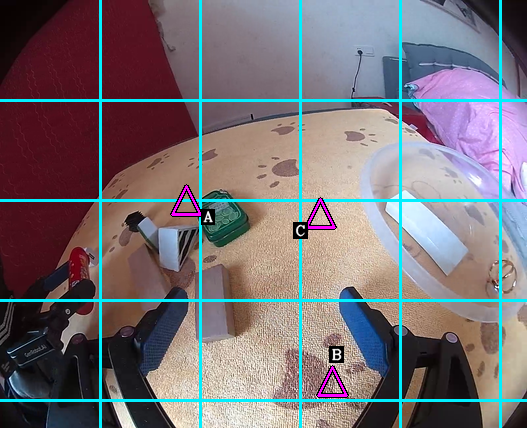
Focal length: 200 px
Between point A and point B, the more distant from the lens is point A.
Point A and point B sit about 26.1 centimetres from each other.
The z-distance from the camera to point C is 19.3 centimetres.
